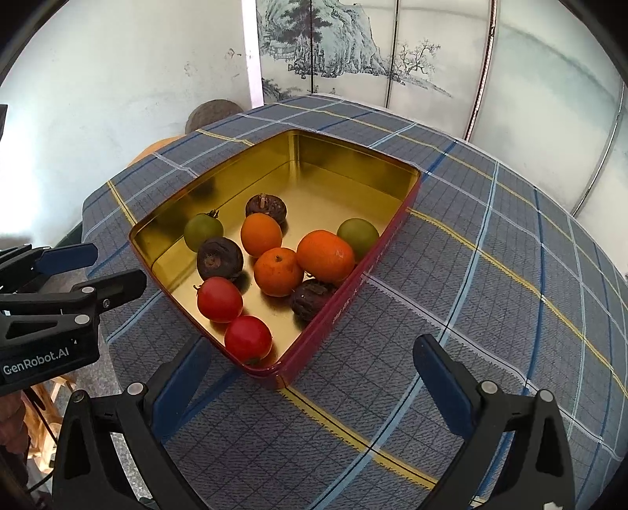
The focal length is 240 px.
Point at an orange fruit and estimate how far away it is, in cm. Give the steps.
Location: (278, 273)
Edge pixels: (268, 250), (287, 295)
Size in the image = √((287 - 268)² + (295 - 250)²) = 49 px
True size ≈ 3.6 cm
Distance from the camera = focal length × true size / size in the image = 240 × 3.6 / 49 = 17.6 cm
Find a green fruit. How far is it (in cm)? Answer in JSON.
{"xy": [206, 225], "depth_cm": 19.2}
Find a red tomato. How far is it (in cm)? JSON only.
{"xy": [219, 298], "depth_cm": 15.6}
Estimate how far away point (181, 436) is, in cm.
11.8
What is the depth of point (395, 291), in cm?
19.0
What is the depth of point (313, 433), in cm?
12.7
